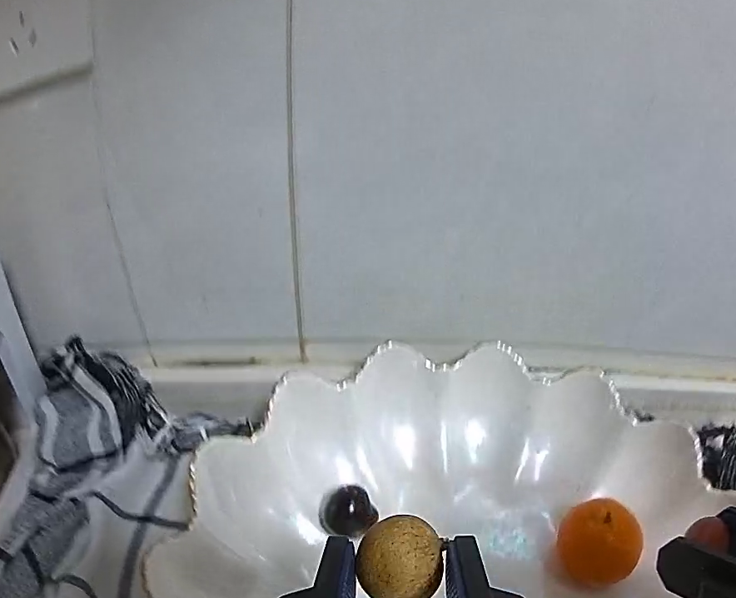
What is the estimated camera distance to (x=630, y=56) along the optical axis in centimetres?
22.6

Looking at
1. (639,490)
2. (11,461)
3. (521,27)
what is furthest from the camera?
(11,461)

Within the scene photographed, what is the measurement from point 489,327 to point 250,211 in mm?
160

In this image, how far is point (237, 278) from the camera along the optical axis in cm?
29.8

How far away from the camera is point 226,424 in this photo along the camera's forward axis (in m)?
0.300

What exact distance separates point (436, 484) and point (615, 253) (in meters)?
0.176

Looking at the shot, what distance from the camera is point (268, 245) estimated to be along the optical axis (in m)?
0.288

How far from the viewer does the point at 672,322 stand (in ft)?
1.002

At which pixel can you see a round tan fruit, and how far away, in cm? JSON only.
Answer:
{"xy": [400, 560], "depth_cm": 10.1}

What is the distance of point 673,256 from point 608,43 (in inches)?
5.49

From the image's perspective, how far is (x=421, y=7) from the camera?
0.223 metres

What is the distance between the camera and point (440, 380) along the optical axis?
0.291m

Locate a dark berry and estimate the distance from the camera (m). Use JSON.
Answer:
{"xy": [348, 506], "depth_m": 0.240}

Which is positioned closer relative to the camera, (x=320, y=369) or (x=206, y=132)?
(x=206, y=132)

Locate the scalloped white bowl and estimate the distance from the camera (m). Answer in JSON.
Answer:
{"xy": [489, 421], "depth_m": 0.289}

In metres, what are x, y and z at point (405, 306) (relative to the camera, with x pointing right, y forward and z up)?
(0.022, 0.307, -0.004)

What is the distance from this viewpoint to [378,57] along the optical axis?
237mm

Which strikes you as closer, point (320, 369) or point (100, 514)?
point (100, 514)

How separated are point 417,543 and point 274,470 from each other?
0.495 feet

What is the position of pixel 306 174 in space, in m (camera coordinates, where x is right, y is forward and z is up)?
(-0.033, 0.268, 0.067)
